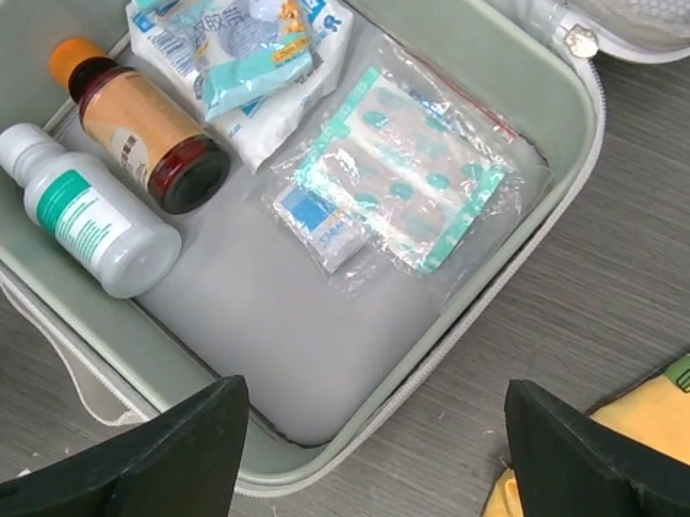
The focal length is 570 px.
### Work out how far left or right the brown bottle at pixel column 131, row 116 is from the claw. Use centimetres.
left 11.9 cm

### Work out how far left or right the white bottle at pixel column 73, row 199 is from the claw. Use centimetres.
left 14.6 cm

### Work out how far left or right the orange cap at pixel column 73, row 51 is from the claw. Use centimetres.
left 15.5 cm

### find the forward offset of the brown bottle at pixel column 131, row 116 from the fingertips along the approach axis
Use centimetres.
17.0 cm

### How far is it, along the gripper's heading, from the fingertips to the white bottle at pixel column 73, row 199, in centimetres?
13.7 cm

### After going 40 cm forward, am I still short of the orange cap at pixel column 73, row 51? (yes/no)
no

